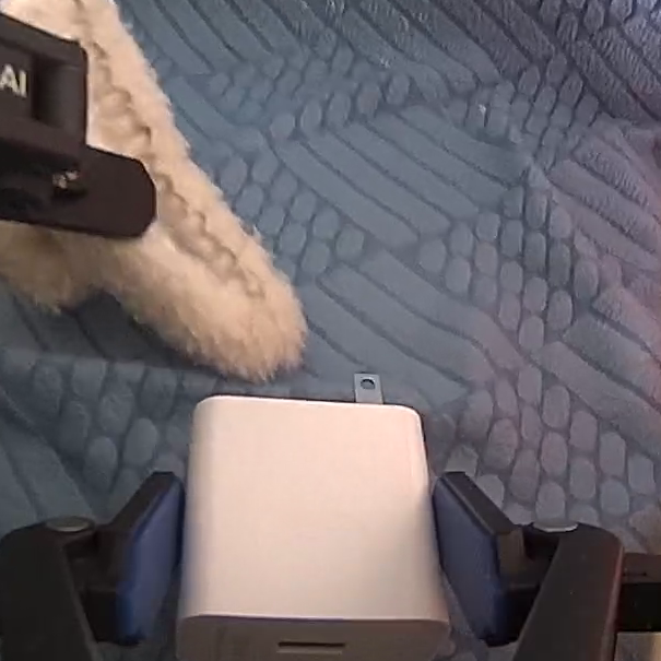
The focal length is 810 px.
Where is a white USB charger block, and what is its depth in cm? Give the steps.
Location: (311, 568)
Opposite edges: (185, 531), (436, 544)
Apparent size = √((436 − 185)² + (544 − 531)²) = 251 px
Physical size ≈ 3.9 cm
Depth = focal length × physical size ÷ apparent size = 810 × 3.9 ÷ 251 = 12.6 cm
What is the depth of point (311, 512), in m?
0.122
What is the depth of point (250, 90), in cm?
29.2
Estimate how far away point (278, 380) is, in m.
0.211
